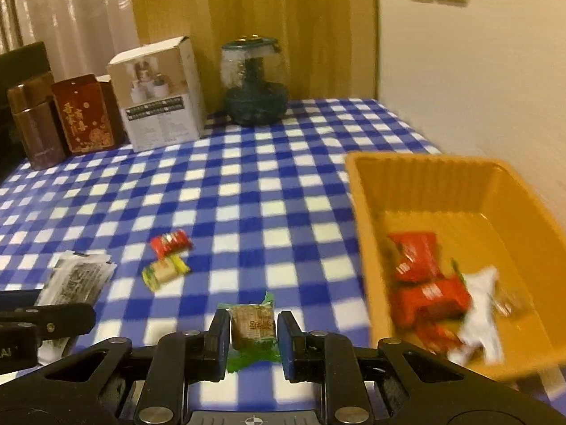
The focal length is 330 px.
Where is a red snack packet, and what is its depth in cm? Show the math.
Pixel: (171, 242)
Opposite edges: (153, 249), (188, 237)
Size in the image = √((188 - 153)² + (249 - 237)²) = 37 px
Real size ≈ 4.0 cm
Distance from the camera = focal length · real size / size in the image = 330 · 4.0 / 37 = 35.7 cm
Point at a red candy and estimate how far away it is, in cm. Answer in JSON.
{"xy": [446, 297], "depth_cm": 22.9}
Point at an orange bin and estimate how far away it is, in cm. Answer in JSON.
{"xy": [485, 216], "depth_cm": 33.6}
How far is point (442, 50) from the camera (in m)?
0.40
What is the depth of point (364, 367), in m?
0.08
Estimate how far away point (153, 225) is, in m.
0.40
